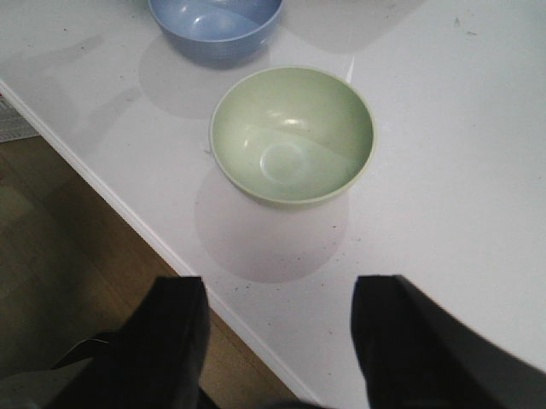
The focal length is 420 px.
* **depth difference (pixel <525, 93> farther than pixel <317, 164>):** 5.8 centimetres
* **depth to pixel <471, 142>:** 40.6 centimetres
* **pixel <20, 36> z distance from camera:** 46.4 centimetres
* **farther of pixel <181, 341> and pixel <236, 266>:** pixel <236, 266>
